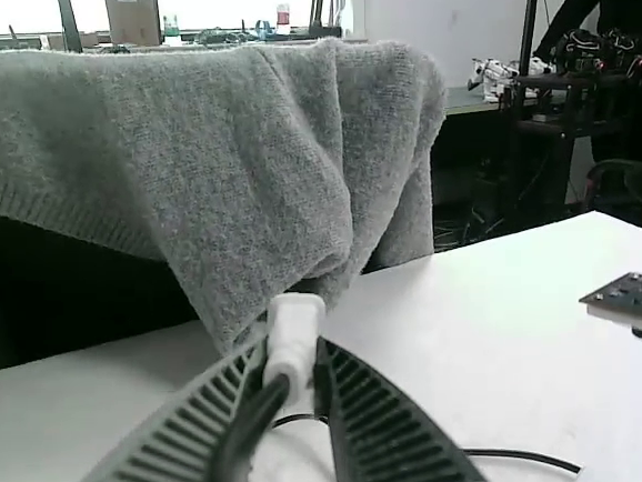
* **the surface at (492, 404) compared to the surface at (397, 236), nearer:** the surface at (492, 404)
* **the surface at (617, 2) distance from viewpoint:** 1591 mm
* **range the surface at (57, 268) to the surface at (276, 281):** 222 mm
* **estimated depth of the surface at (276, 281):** 362 mm
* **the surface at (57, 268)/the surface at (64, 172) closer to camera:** the surface at (64, 172)
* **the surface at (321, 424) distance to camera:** 355 mm
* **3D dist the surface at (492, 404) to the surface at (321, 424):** 125 mm
